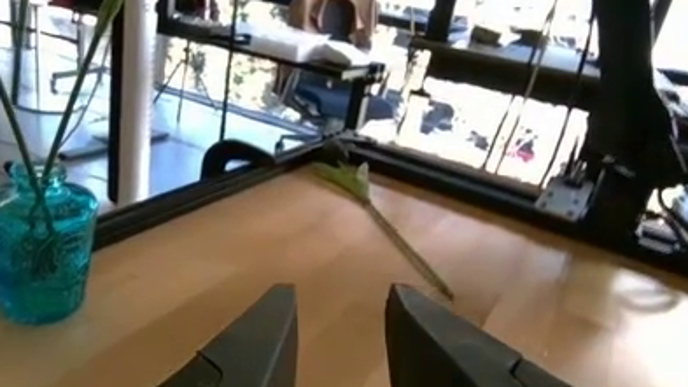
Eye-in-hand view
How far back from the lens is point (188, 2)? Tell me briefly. Along the camera's viewing axis, point (188, 2) is 2.45 meters out.
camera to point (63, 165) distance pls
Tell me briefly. The camera is separated from point (63, 165) by 2.71 meters.
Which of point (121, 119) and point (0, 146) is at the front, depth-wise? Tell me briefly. In the depth comparison of point (121, 119) and point (0, 146), the closer one is point (121, 119).
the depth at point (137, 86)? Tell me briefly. The camera sees point (137, 86) at a depth of 2.15 meters.
